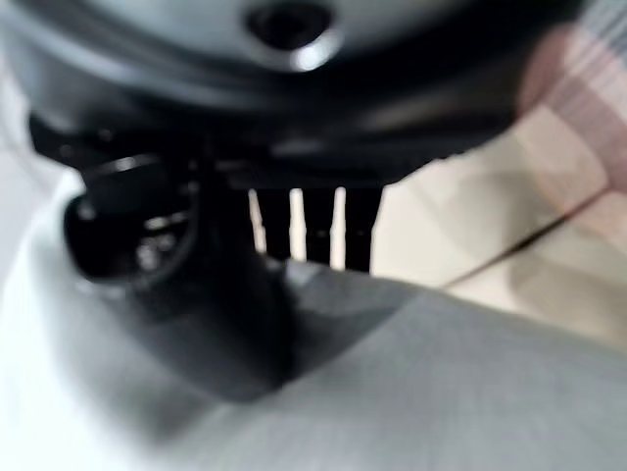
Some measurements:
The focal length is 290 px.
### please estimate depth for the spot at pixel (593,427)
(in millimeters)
77 millimetres.

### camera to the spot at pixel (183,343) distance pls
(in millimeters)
I'd estimate 70 millimetres.

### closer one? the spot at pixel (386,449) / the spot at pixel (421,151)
The spot at pixel (421,151) is closest.

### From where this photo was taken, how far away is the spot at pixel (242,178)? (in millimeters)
Roughly 74 millimetres from the viewpoint.

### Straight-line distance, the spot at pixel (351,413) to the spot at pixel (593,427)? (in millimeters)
It comes to 65 millimetres.

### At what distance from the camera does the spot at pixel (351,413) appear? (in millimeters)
92 millimetres.

